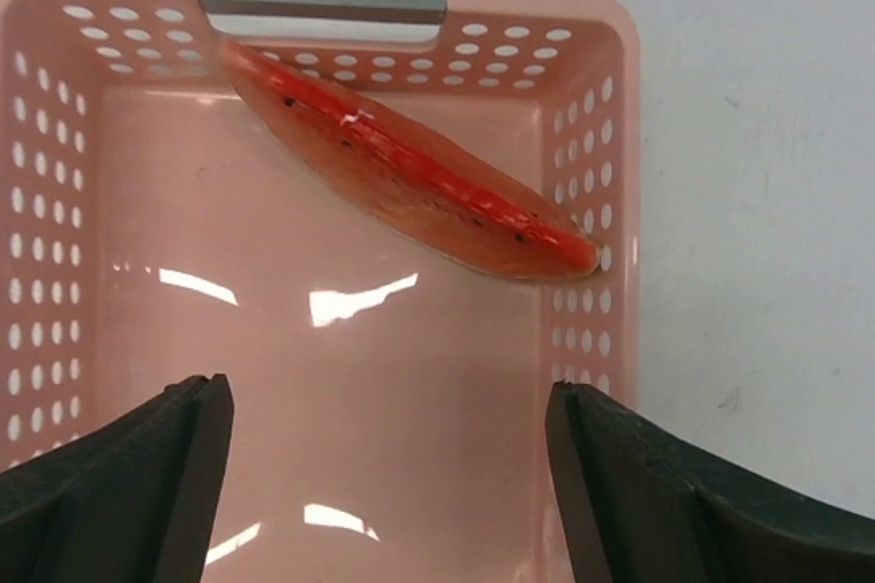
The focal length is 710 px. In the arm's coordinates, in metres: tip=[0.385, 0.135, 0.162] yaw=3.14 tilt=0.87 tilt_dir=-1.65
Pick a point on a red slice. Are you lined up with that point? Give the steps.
Red slice: pixel (383, 159)
Going straight down, the gripper lands at: (358, 343)
Gap right in the image ≈ 0.007 m
Gap up in the image ≈ 0.070 m
Image right, in the arm's axes = (cos(yaw), sin(yaw)) = (cos(3.14), sin(3.14)) = (-1.000, 0.002)
Image up, in the arm's axes = (-sin(yaw), cos(yaw)) = (-0.002, -1.000)
Move = gap right · image right + gap up · image up = 0.007 · (-1.000, 0.002) + 0.070 · (-0.002, -1.000) = (-0.007, -0.070) m
Target = tip + move = (0.385, 0.135) + (-0.007, -0.070) = (0.378, 0.065) m
Length of the move = √((-0.007)² + (-0.070)²) = 0.070 m
Lined up (within 0.02 m)? 0.070 ≥ 0.02, so no
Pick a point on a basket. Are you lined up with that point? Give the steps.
Basket: pixel (179, 263)
Going straight down, the gripper lands at: (358, 343)
Gap right in the image ≈ -0.076 m
Gap up in the image ≈ 0.035 m
Image right, in the arm's axes = (cos(yaw), sin(yaw)) = (cos(3.14), sin(3.14)) = (-1.000, 0.002)
Image up, in the arm's axes = (-sin(yaw), cos(yaw)) = (-0.002, -1.000)
Move = gap right · image right + gap up · image up = -0.076 · (-1.000, 0.002) + 0.035 · (-0.002, -1.000) = (0.076, -0.035) m
Target = tip + move = (0.385, 0.135) + (0.076, -0.035) = (0.461, 0.100) m
Length of the move = √(0.076² + (-0.035)²) = 0.084 m
Lined up (within 0.02 m)? 0.084 ≥ 0.02, so no
